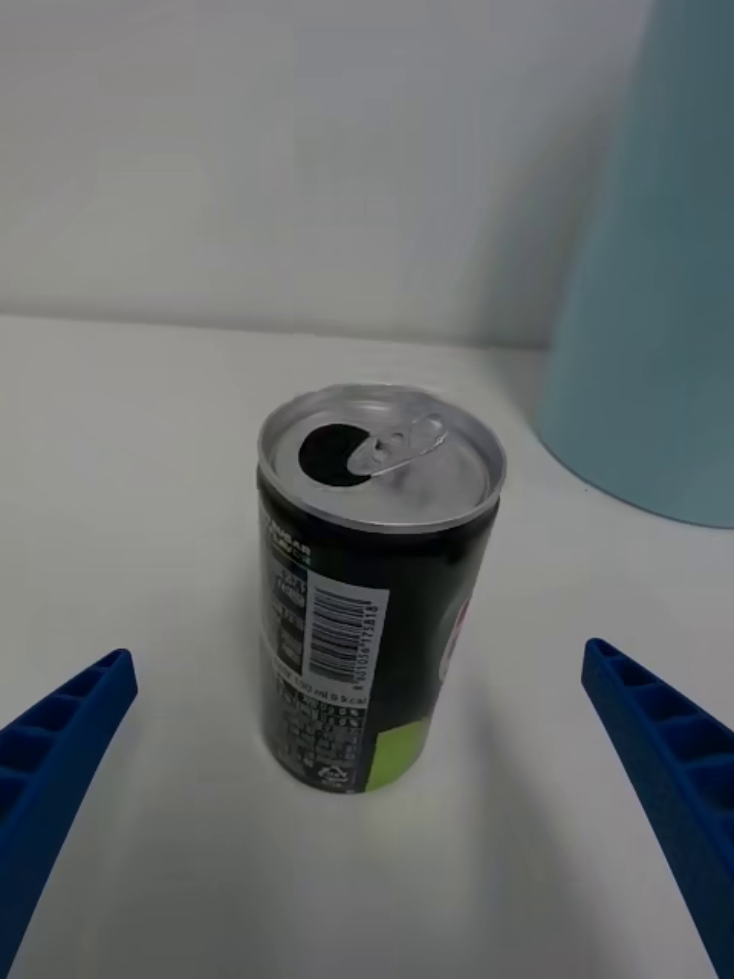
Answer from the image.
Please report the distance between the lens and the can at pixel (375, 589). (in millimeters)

Estimated at 116mm.

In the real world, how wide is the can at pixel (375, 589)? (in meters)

I'd say 0.048m.

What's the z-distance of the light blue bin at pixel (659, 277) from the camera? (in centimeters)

About 24.0cm from the camera.

